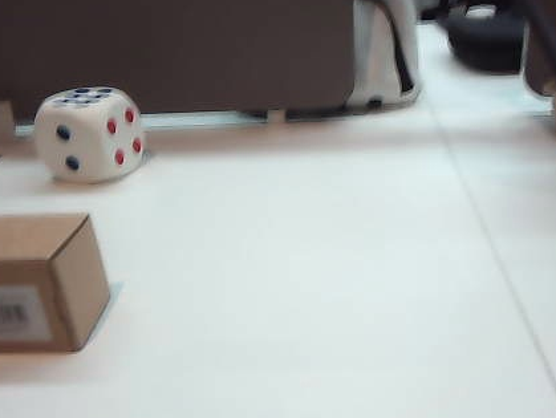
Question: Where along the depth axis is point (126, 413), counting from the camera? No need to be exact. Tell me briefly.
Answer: Approximately 0.33 m.

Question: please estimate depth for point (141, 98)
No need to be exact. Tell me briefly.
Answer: Approximately 0.77 m.

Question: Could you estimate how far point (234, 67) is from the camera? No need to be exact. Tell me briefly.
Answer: 0.74 m, roughly.

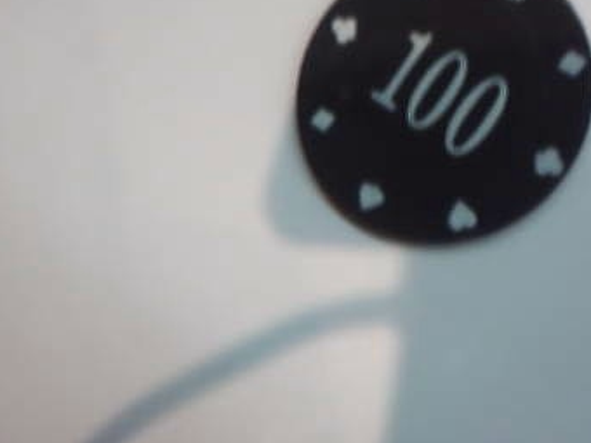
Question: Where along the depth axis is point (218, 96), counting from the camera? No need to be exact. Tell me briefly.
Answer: Approximately 0.11 m.

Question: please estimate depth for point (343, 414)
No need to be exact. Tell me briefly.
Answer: Approximately 0.10 m.

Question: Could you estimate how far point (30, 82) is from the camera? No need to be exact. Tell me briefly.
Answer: 0.12 m, roughly.

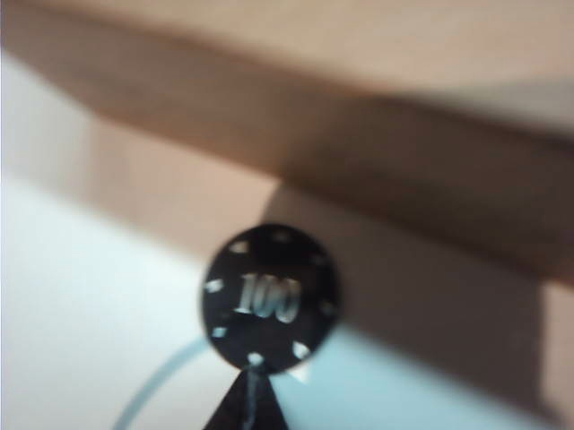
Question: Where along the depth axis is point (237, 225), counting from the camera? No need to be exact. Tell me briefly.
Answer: Approximately 0.11 m.

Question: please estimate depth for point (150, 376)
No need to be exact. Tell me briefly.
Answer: Approximately 0.11 m.

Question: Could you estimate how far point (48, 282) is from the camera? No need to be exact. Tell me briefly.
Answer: 0.12 m, roughly.

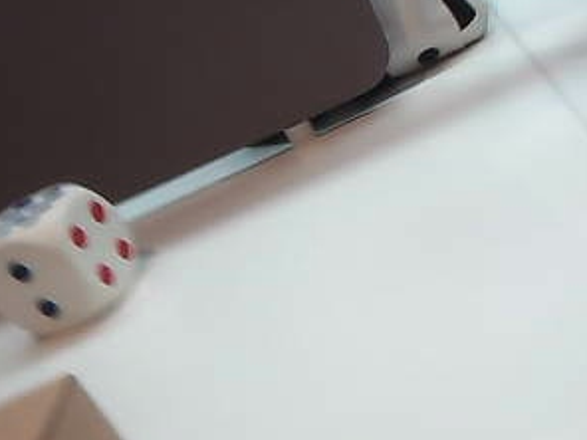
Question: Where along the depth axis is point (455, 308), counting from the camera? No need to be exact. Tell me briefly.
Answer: Approximately 0.44 m.

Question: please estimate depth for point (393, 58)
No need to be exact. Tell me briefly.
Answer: Approximately 0.79 m.

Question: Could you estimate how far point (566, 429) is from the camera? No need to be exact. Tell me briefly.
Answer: 0.33 m, roughly.

